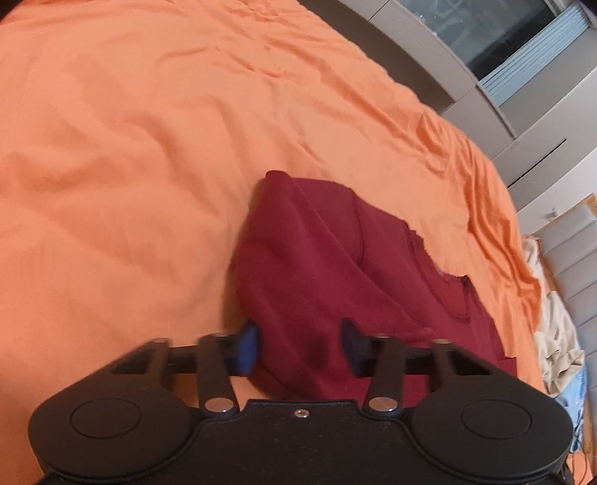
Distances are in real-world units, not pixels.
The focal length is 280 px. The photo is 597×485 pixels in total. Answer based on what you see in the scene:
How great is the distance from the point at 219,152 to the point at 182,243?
0.292 feet

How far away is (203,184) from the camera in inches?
7.08

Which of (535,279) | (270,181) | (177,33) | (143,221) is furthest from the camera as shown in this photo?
(535,279)

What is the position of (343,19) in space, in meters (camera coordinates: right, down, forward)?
(0.229, -1.301, 1.111)

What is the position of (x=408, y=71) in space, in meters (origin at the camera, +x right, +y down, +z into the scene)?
(0.605, -1.052, 1.249)

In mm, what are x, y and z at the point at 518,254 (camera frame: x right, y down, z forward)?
(658, -4, 661)

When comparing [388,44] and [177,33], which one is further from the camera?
[388,44]

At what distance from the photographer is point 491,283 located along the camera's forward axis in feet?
1.68

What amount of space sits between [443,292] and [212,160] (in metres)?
0.30

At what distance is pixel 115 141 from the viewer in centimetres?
14.3

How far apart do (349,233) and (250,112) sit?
160mm

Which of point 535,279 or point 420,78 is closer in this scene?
point 535,279

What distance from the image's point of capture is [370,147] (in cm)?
44.2

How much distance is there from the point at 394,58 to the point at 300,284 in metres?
1.62

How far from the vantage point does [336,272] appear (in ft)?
0.67

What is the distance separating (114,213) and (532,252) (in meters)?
1.18

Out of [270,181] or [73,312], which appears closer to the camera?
[73,312]

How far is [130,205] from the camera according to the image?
0.461 ft

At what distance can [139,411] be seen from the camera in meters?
0.05

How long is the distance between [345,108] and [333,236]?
370 millimetres

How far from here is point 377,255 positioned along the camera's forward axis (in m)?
0.25

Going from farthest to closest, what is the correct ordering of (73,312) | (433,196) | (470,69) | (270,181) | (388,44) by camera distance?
(470,69) > (388,44) > (433,196) > (270,181) > (73,312)

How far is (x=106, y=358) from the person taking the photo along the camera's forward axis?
96 mm
